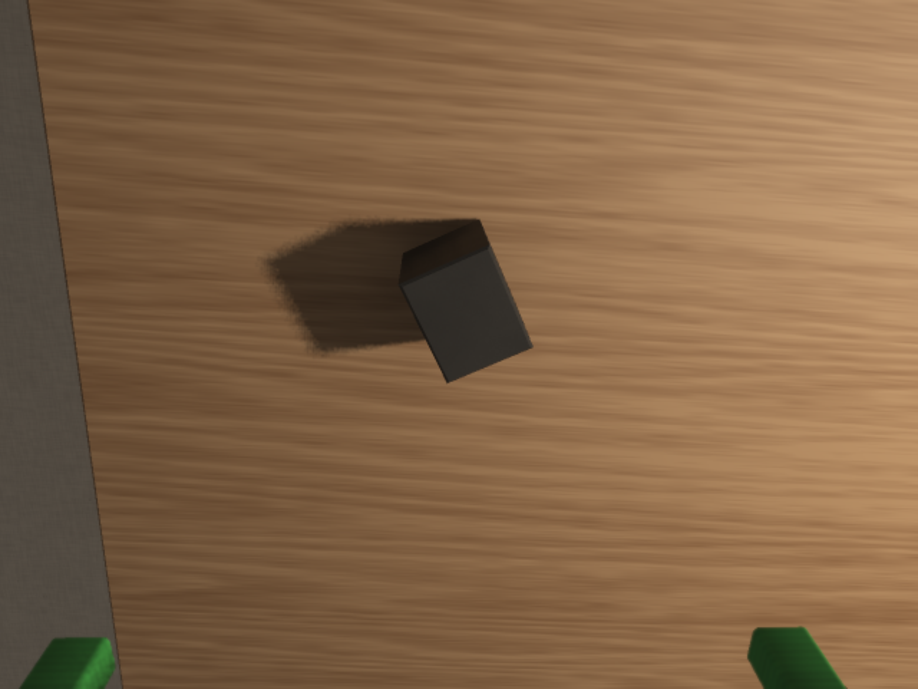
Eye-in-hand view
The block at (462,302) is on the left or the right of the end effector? right
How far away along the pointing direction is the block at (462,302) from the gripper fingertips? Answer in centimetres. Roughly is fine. 18
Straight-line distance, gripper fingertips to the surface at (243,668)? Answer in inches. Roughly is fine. 15
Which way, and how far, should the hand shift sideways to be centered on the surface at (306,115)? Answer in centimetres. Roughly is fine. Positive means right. -6
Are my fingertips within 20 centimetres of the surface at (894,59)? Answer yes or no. No
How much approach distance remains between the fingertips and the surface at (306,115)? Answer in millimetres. 243
